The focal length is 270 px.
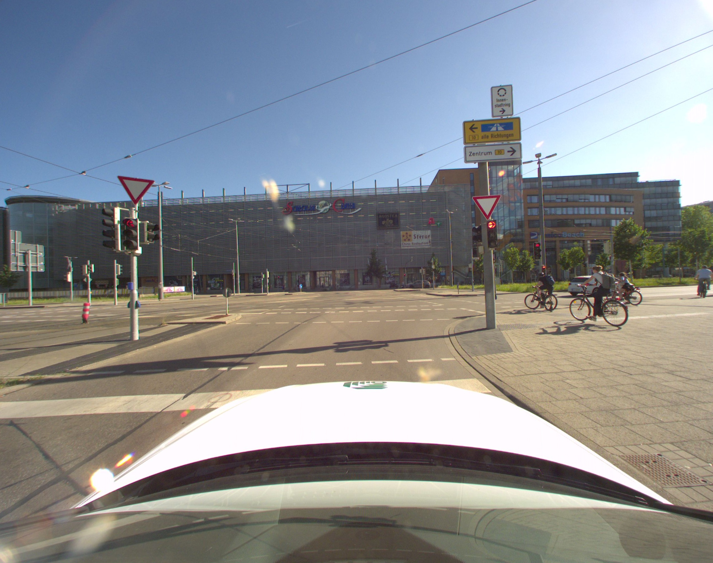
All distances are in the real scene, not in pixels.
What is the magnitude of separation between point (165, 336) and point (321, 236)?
57.0 meters

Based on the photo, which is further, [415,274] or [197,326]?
[415,274]

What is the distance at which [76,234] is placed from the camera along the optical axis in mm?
69914

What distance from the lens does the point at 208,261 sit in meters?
64.8

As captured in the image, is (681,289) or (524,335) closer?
(524,335)

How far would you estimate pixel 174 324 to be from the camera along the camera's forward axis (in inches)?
378

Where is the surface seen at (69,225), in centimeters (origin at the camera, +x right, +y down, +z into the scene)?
(-7560, -1386, 6915)

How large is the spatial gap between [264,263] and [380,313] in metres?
57.6

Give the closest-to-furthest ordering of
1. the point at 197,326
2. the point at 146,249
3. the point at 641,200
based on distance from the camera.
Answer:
the point at 197,326 → the point at 146,249 → the point at 641,200

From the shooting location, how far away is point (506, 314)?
10974 mm

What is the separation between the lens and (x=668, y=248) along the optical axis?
6378 centimetres

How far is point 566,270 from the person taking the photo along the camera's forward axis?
5709 cm

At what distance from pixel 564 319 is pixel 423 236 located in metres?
55.0

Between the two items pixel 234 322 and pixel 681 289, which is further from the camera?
pixel 681 289

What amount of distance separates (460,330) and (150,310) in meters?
18.0

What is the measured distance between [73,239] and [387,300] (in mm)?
92490

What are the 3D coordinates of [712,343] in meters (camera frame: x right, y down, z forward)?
(6.57, 1.18, 5.00)

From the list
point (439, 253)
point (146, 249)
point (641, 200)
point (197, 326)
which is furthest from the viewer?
point (641, 200)

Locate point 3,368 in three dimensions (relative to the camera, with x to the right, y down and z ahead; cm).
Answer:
(-641, 156, 477)

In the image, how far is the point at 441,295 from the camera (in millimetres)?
23260

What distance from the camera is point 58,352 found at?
5.83 meters

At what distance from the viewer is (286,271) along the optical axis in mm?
63708

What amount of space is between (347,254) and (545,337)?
57.7 metres
